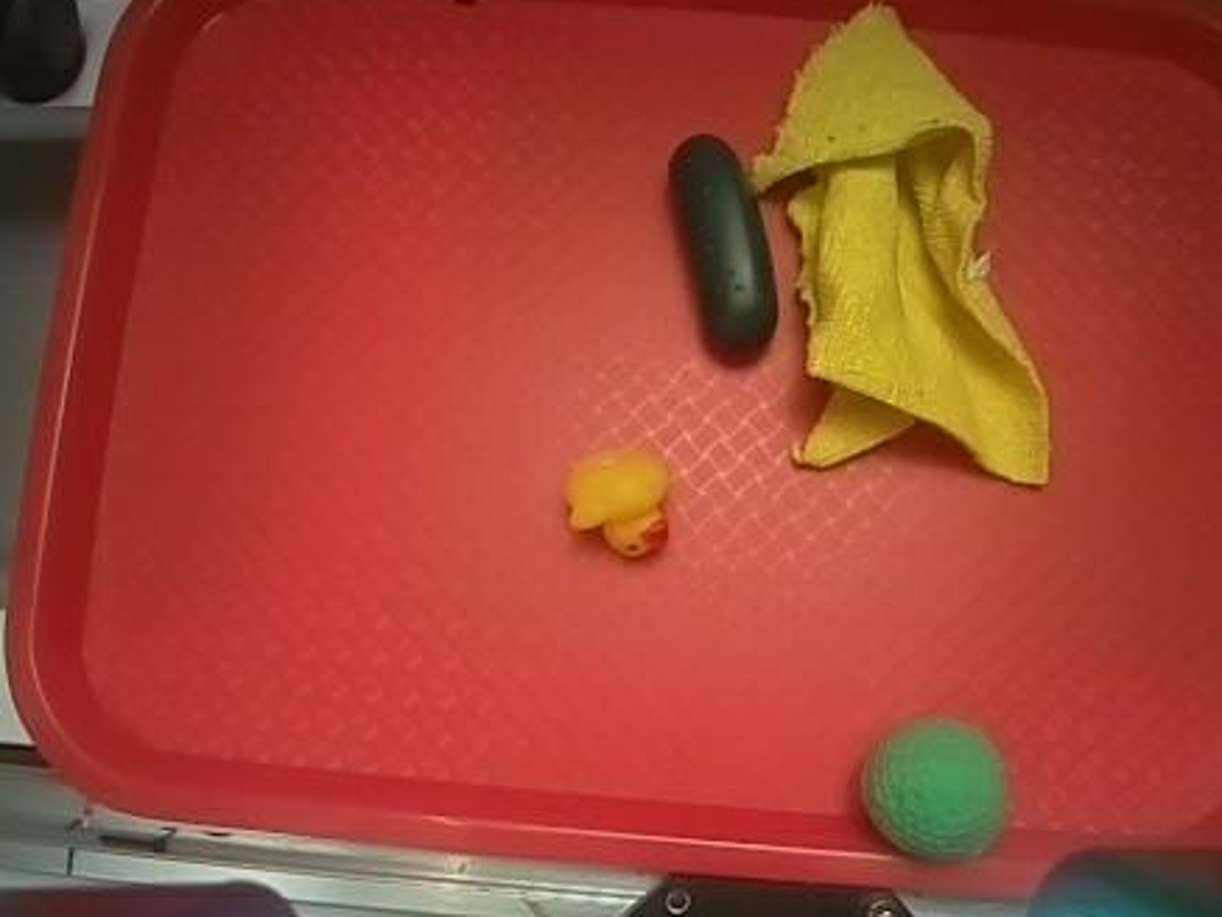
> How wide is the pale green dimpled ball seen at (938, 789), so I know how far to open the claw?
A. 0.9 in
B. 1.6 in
B. 1.6 in
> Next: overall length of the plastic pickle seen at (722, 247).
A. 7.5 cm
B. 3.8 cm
A. 7.5 cm
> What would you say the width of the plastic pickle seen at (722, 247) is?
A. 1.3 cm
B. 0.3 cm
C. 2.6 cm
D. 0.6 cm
C. 2.6 cm
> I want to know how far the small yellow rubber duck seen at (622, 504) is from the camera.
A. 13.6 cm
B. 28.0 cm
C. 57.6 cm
B. 28.0 cm
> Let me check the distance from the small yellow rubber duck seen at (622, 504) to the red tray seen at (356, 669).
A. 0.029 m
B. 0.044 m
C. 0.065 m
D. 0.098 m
D. 0.098 m
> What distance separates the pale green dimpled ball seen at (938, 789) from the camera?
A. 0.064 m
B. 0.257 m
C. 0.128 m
B. 0.257 m
